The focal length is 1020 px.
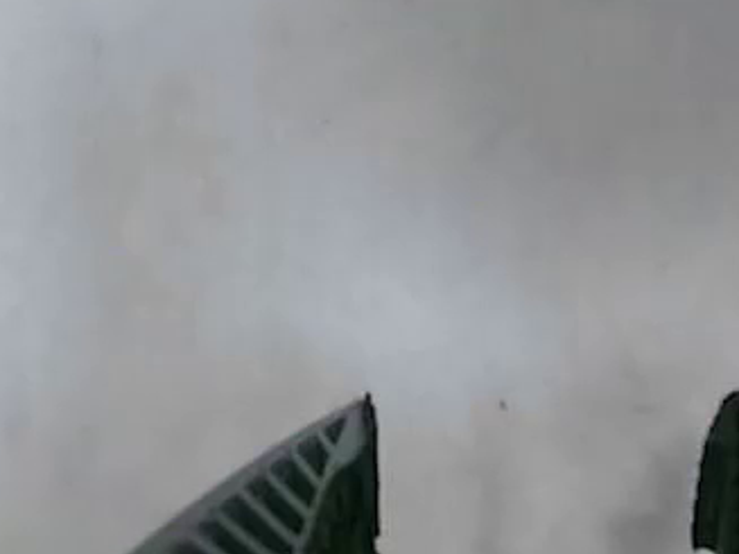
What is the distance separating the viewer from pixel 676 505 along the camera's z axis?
0.133 metres

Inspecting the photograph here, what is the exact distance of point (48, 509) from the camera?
0.564ft

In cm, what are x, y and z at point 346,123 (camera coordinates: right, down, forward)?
(-0.3, -2.4, 15.7)

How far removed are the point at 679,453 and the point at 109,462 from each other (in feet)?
0.294

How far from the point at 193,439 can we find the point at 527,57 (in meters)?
0.078

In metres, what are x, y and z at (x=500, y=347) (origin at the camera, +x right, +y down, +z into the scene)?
(0.019, 0.010, 0.144)

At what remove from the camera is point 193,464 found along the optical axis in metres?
0.162

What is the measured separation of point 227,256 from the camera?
163 mm

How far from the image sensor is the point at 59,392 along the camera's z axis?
173mm

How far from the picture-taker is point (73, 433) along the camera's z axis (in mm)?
171

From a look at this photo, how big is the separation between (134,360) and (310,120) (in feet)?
0.158

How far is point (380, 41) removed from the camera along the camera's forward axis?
0.511 ft

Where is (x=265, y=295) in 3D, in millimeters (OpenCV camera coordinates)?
(-16, 3, 160)

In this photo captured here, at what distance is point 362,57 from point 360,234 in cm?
2.7

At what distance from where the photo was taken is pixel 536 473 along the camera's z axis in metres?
0.140

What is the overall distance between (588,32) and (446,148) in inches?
1.03

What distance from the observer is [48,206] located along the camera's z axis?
0.178 m
